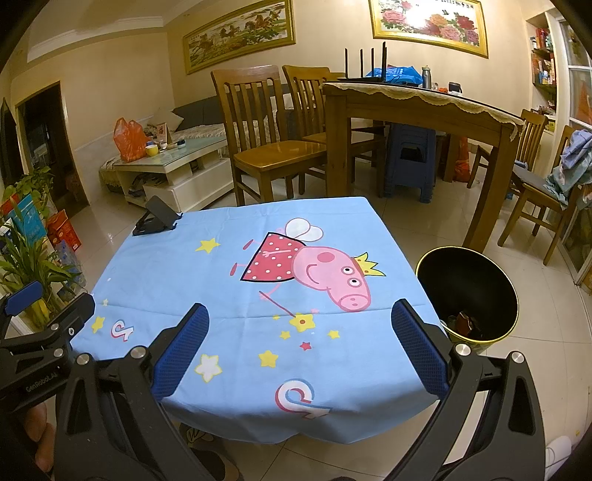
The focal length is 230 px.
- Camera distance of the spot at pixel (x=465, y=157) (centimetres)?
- I'd say 158.1 cm.
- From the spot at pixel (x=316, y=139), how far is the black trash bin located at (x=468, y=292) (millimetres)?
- Around 1113 mm, point to point.
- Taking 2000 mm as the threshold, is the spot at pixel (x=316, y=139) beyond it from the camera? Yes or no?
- no
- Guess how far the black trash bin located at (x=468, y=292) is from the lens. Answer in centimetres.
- 41.6 cm.
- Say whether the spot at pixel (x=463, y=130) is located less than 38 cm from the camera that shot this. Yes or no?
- no
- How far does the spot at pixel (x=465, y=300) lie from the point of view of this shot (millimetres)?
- Its depth is about 425 mm.
